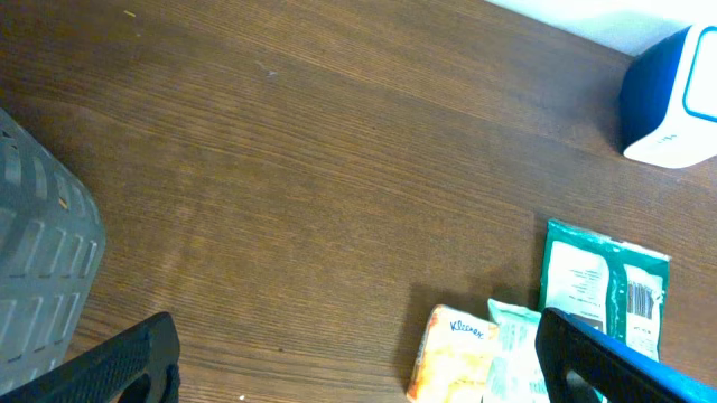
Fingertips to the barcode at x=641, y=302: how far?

15 in.

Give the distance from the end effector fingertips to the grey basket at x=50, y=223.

7 in.

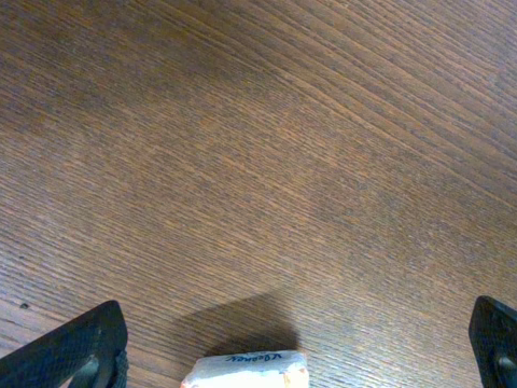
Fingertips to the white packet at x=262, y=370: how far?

3 in.

